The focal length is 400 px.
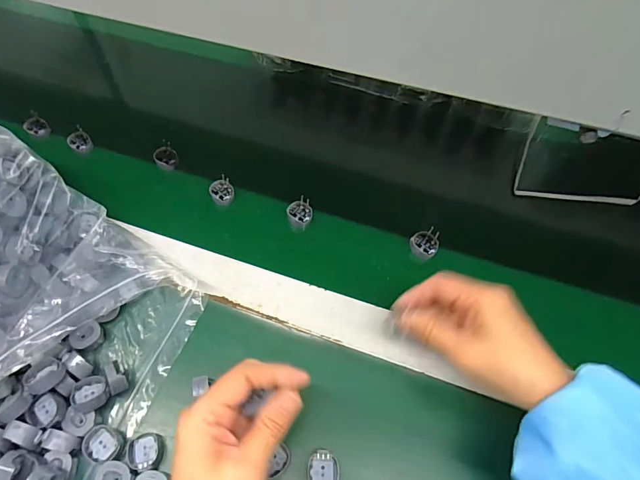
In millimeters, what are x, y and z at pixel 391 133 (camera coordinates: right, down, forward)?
(114, -172, 649)

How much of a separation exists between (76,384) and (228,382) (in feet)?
0.541

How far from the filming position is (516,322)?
0.986 ft

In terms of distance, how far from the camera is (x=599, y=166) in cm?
59.8

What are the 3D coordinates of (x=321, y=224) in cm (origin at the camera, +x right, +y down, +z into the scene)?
(0.2, -1.9, 47.0)

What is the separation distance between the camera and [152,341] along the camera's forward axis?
36.8cm

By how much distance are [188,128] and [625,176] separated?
0.842 m

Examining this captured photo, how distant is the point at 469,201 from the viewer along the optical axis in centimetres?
68.4

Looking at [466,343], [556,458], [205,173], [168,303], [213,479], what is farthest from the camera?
[205,173]

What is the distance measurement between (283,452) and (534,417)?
189mm

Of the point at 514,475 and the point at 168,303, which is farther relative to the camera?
the point at 168,303

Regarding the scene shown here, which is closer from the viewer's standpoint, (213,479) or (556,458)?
(213,479)

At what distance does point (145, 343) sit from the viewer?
36.6 cm

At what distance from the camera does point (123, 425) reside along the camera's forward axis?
0.333 m

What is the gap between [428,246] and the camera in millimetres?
441

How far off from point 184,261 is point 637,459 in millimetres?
382

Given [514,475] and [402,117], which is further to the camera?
[402,117]

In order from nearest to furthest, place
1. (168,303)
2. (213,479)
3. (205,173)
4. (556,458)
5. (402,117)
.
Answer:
(213,479) → (556,458) → (168,303) → (402,117) → (205,173)

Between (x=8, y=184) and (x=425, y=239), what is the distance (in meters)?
0.415

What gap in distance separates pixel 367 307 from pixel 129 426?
0.775 ft

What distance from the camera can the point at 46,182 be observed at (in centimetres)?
37.5

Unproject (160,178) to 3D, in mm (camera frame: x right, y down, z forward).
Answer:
(-190, -74, 463)

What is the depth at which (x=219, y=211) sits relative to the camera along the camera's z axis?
1.540 feet
